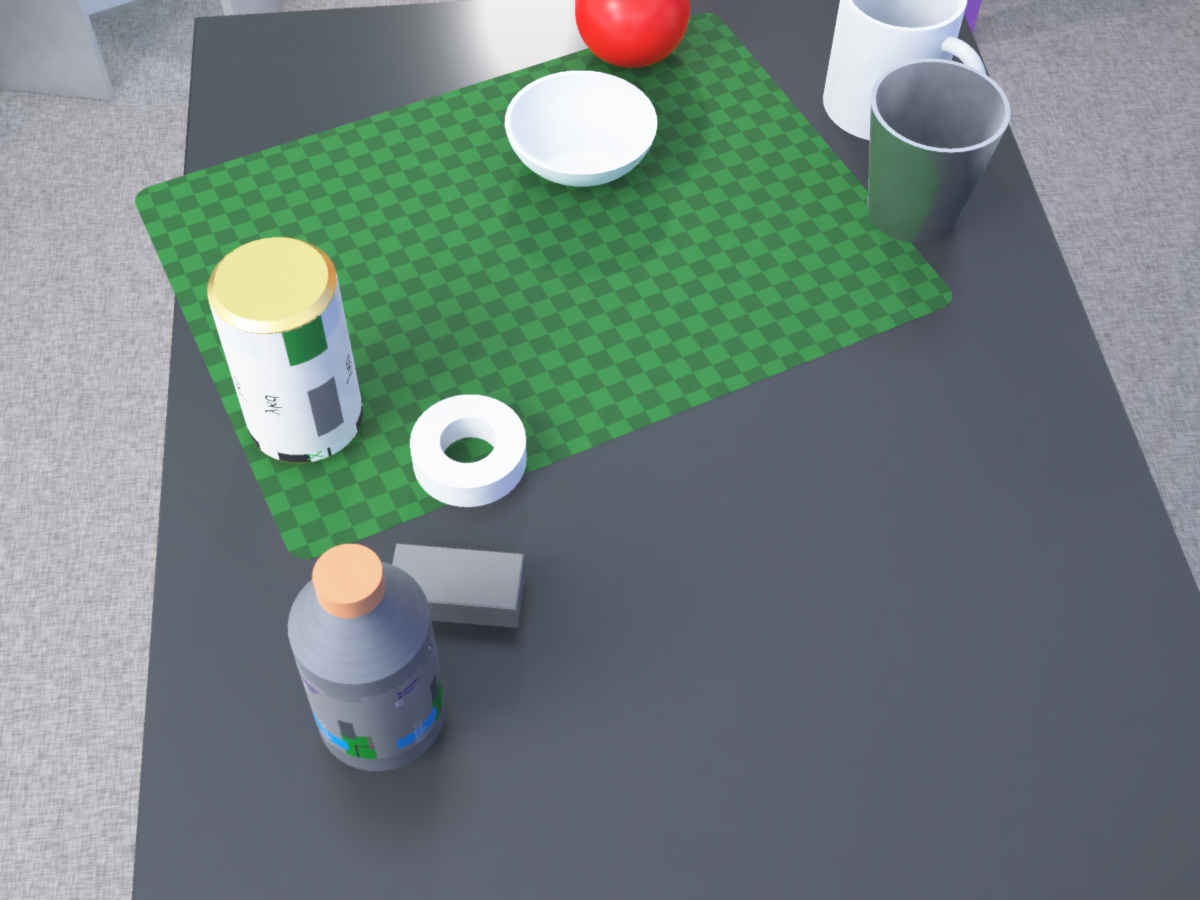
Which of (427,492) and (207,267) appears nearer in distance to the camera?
(427,492)

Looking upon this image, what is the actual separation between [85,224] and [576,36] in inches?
47.65

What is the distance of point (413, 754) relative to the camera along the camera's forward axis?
2.367 feet

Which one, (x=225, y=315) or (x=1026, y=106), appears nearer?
(x=225, y=315)

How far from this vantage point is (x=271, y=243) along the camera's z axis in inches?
30.04

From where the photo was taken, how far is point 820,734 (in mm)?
738

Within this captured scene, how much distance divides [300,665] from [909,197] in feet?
1.568

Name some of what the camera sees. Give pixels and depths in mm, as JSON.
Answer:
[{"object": "bowl", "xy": [581, 127], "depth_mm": 990}, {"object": "cup", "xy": [937, 117], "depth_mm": 931}]

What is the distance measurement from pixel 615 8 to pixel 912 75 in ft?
0.675

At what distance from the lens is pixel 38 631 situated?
5.465 ft

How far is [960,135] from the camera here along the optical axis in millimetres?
930

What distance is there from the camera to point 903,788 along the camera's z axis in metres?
0.722

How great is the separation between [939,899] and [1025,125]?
171.6 centimetres

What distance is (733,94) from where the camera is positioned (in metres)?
1.018

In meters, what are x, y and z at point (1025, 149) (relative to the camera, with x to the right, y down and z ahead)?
(0.627, -0.443, 2.153)

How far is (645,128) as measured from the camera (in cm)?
96.6

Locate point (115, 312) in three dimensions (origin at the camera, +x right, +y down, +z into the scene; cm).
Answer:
(-64.5, -18.3, 194.6)

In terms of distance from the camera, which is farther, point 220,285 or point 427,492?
point 427,492
